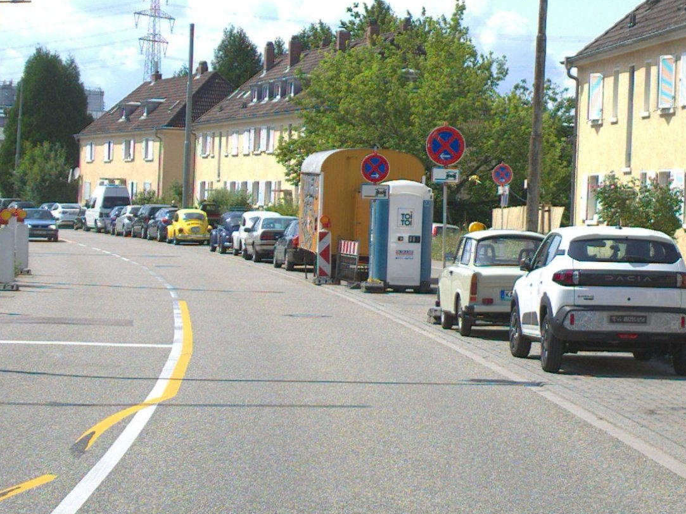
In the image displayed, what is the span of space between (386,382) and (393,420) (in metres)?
3.63

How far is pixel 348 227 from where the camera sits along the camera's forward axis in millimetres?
49259

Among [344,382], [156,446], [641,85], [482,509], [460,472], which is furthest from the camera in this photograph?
[641,85]

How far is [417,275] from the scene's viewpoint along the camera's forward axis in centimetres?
4529

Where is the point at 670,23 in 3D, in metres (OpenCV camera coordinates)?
(8.79, -6.24, 58.09)

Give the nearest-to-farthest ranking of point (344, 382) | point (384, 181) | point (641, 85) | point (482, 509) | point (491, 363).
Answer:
point (482, 509) < point (344, 382) < point (491, 363) < point (384, 181) < point (641, 85)

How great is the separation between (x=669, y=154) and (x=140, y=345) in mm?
34510

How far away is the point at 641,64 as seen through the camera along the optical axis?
197ft

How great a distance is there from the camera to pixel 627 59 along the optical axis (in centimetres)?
6194

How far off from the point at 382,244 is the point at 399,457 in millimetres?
35268

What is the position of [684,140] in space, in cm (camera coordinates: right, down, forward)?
(875, -297, 5549)

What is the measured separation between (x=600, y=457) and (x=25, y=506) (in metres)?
4.28

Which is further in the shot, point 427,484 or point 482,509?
point 427,484

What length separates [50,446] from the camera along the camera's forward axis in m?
14.2

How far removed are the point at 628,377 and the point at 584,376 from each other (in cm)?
46

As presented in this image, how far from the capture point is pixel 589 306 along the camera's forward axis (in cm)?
2162

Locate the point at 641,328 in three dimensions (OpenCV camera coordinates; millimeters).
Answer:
(2964, 706, 21510)

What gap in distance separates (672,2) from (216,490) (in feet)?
169

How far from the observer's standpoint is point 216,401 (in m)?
17.6

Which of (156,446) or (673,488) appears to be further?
(156,446)

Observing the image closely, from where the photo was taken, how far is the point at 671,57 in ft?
188

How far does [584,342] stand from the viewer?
21.9 m
